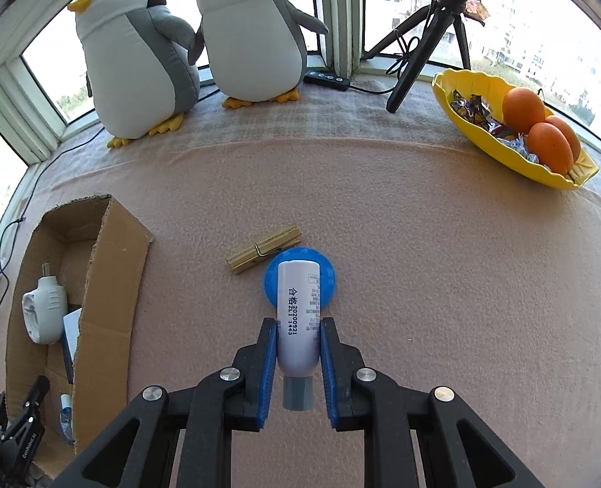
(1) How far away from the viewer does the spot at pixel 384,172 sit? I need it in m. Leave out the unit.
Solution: 0.227
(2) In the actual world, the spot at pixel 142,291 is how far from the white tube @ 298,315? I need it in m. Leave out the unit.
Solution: 0.166
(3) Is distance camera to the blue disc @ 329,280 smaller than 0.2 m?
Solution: Yes
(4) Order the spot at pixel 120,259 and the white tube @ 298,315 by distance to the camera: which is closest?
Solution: white tube @ 298,315
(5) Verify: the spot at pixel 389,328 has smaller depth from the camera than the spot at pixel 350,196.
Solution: Yes
